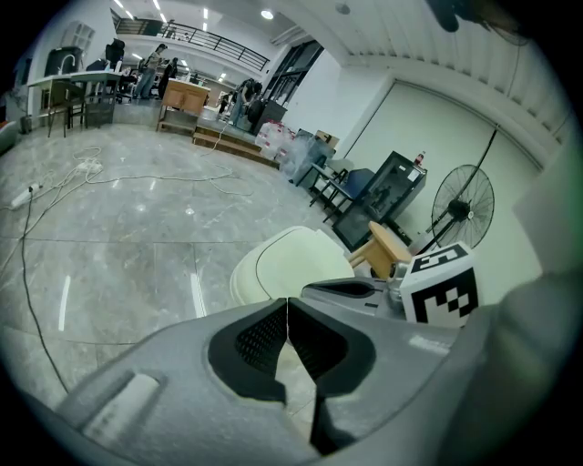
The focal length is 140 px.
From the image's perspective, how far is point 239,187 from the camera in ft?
3.90

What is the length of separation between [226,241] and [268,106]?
3.06 metres

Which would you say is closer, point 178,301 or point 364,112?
point 178,301

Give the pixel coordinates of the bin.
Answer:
(292, 267)

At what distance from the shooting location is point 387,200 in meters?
1.09

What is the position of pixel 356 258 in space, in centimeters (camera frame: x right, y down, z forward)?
(37.0, 14.6, 69.6)

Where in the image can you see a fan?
(463, 210)

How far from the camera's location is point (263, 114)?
2.33m

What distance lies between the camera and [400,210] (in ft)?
3.85

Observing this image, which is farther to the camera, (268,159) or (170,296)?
(268,159)

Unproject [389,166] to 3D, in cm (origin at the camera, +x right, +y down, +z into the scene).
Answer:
(95.0, -61.7, 105.5)

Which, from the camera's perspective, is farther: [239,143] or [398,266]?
[239,143]

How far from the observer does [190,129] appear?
1515mm

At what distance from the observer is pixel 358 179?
5.216 feet

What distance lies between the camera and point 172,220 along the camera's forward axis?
59.1 centimetres

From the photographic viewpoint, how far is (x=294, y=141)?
2.04 meters

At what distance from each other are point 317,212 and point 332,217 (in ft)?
1.00

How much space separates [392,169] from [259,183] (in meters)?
1.36

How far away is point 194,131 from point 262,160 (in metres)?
1.16
